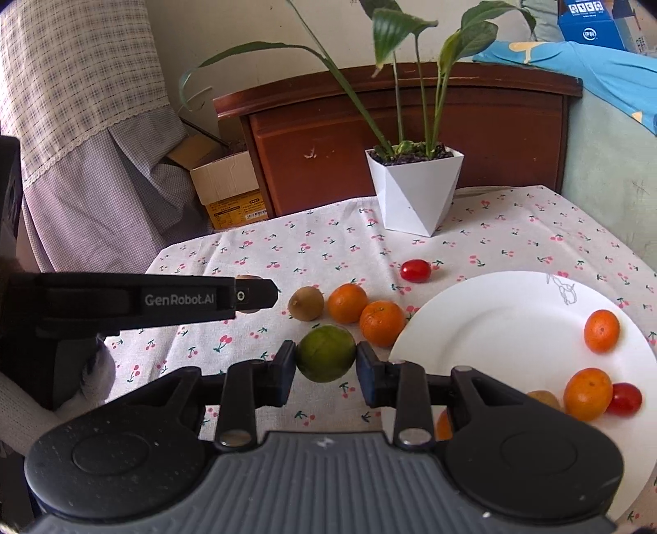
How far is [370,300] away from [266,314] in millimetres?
88

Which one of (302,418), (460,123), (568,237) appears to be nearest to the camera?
(302,418)

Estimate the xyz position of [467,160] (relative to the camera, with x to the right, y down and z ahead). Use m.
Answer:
(0.189, -0.152, 0.352)

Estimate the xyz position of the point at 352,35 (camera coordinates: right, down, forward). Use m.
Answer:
(0.066, -0.564, 0.551)

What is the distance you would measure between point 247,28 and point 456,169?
636 millimetres

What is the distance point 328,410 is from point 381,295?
0.107 m

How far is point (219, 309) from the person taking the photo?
0.391ft

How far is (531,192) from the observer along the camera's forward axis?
34.5cm

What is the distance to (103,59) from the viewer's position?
302 millimetres

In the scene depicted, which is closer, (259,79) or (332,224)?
(332,224)

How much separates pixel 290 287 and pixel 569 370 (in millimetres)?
241

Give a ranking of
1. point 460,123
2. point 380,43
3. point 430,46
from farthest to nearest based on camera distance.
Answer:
point 430,46, point 460,123, point 380,43

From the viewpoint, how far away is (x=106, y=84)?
326mm

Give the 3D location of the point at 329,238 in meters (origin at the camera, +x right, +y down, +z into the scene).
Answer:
(0.006, -0.042, 0.344)

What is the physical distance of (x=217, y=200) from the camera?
504 millimetres

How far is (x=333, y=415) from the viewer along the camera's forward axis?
174 mm

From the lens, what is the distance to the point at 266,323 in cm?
24.9

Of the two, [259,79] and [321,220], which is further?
[259,79]

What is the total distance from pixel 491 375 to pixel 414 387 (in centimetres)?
12.2

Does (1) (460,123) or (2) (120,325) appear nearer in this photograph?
(2) (120,325)

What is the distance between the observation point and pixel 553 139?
31.6cm

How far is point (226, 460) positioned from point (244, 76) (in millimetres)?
793

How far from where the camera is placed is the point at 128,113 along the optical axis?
0.384 m
